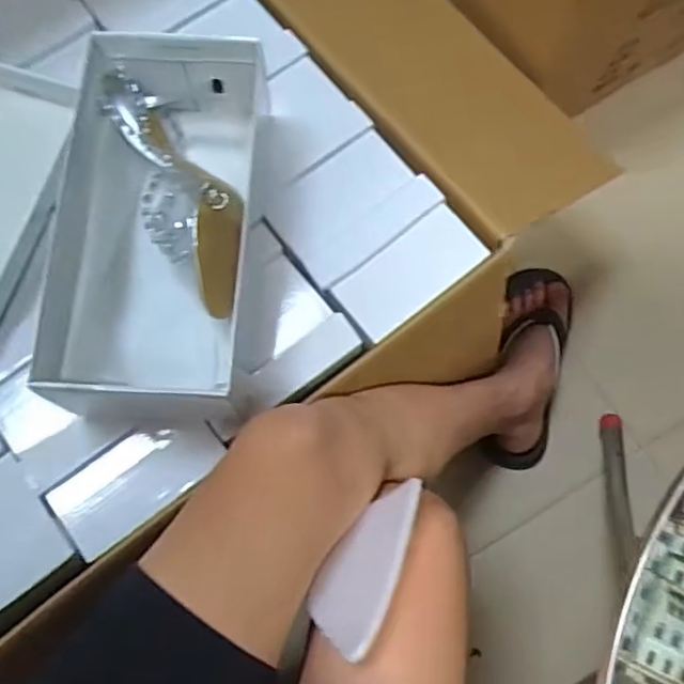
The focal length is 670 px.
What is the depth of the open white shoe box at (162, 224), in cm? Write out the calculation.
Opposite edges: (162, 33), (136, 418)
Physical span ≈ 31.6 cm
Apparent span = √((162 − 136)² + (418 − 33)²) = 386 px
Depth = focal length × physical span ÷ apparent span = 670 × 31.6 ÷ 386 = 54.8 cm
